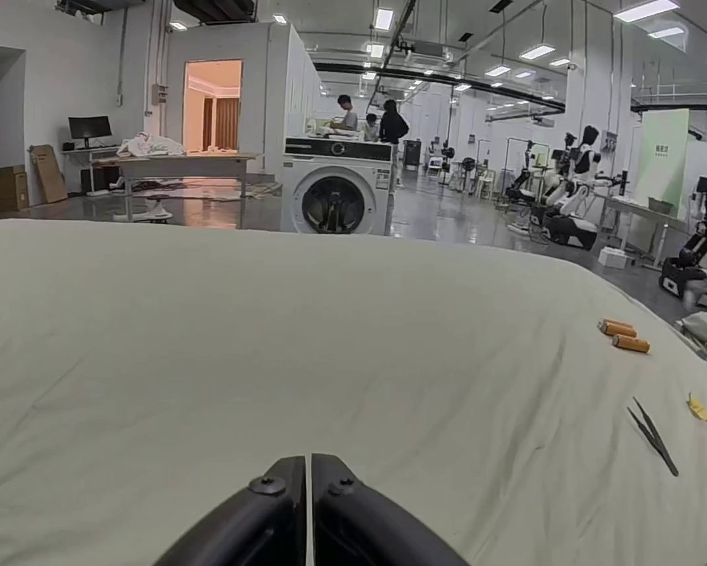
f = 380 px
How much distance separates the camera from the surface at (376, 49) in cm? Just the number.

719

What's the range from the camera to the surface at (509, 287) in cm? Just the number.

76

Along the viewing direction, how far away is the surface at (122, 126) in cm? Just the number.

552

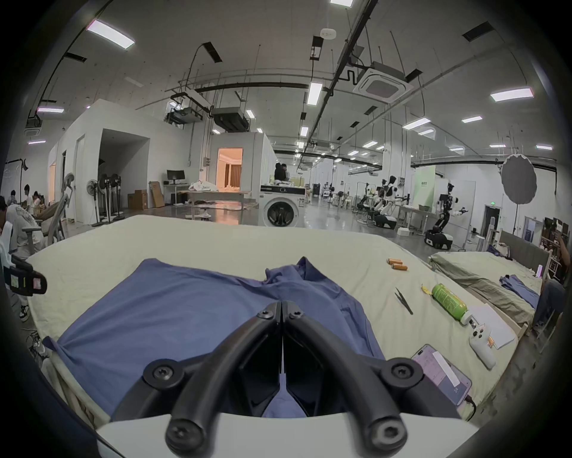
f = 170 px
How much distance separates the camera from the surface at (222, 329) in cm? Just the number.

29

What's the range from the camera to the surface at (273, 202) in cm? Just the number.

215

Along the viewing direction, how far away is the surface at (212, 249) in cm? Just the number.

67

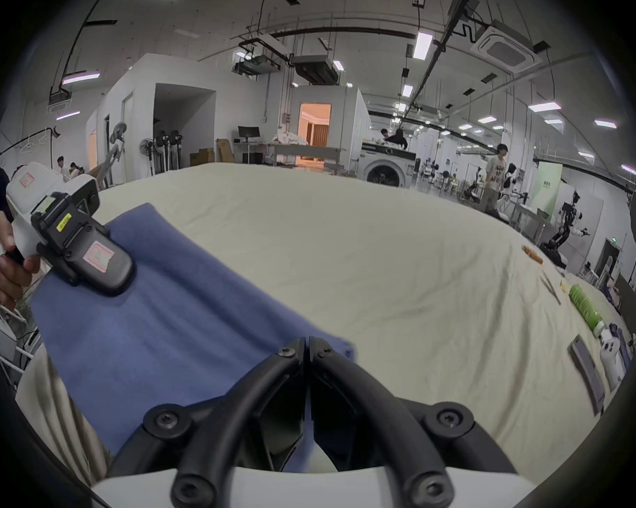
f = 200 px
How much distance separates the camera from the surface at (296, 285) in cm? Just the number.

22

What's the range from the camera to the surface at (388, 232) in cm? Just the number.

38

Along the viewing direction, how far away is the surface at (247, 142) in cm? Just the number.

519

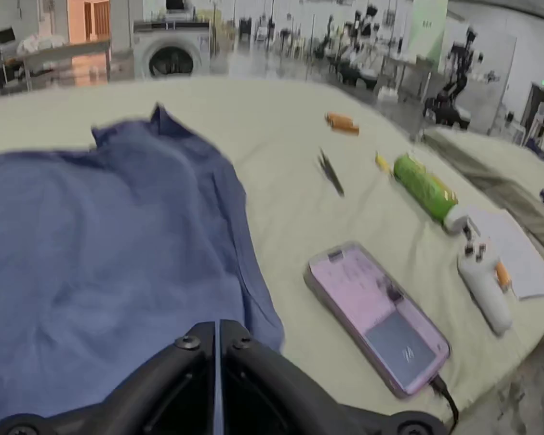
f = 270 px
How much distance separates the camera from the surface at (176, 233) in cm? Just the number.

30

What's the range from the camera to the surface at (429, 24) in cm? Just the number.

373

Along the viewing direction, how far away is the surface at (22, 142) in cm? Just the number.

42

